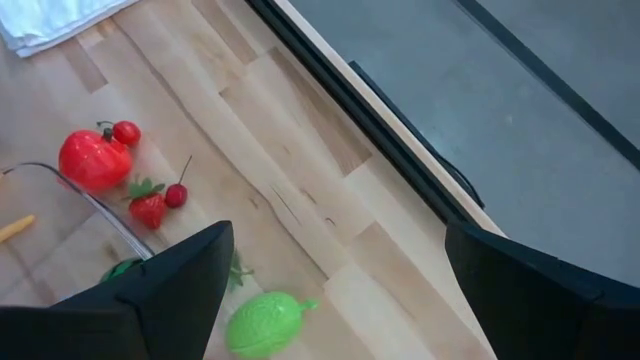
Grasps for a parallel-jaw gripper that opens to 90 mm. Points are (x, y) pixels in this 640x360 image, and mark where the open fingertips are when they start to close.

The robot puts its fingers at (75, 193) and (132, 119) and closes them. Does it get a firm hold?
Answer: Yes

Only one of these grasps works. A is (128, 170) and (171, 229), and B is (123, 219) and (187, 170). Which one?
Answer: B

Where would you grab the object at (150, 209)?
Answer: [[133, 242], [176, 165]]

